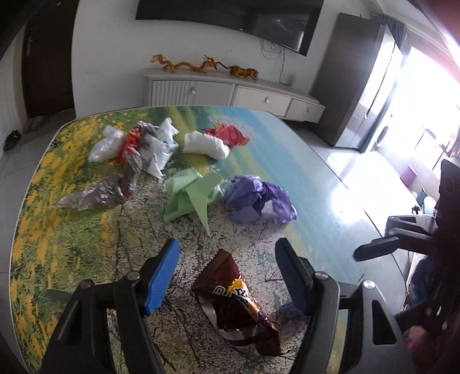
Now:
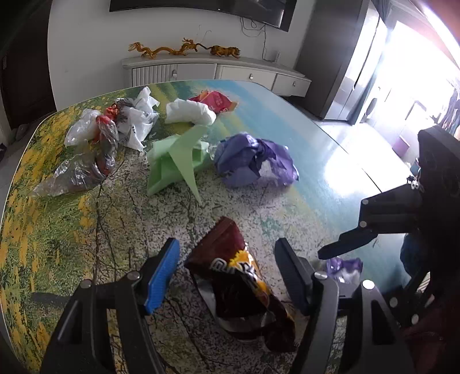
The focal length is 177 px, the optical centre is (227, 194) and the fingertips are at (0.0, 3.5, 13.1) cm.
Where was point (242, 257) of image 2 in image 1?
[237, 284]
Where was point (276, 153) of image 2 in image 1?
[277, 197]
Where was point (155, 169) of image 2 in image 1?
[173, 201]
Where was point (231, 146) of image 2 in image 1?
[239, 188]
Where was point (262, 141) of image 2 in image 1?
[267, 184]
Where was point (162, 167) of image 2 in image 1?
[179, 200]
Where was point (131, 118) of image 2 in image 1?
[153, 147]
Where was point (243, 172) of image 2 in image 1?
[247, 210]
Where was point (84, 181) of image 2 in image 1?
[107, 200]
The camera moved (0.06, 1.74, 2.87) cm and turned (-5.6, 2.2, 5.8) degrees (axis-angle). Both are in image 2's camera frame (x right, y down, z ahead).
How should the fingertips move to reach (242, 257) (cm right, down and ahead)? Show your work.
Match in image 1: (237, 284)
Lens distortion: small
Without the rotation = (237, 284) rotated by (5.6, -2.2, -5.8) degrees = (238, 262)
Disparity in y = 262 - 257 = 5 px, too small to triangulate
Estimated depth ≈ 9.3 cm
Right of the camera ≈ 0.8 cm
Down from the camera ≈ 3.5 cm
From the fingertips = (right, down, depth) - fingertips = (0.8, 3.5, 9.3) - (0.0, 3.5, 13.1) = (0.8, 0.0, -3.8) cm
Would the fingertips close on that exact spot? maybe
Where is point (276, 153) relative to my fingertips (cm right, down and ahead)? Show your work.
Match in image 1: (277, 197)
Lens distortion: too large to triangulate
Estimated depth ≈ 15.6 cm
Right of the camera ≈ 4.5 cm
Down from the camera ≈ -3.7 cm
From the fingertips = (right, down, depth) - fingertips = (4.5, -3.7, 15.6) - (0.0, 3.5, 13.1) = (4.5, -7.2, 2.5) cm
Would the fingertips close on that exact spot? no
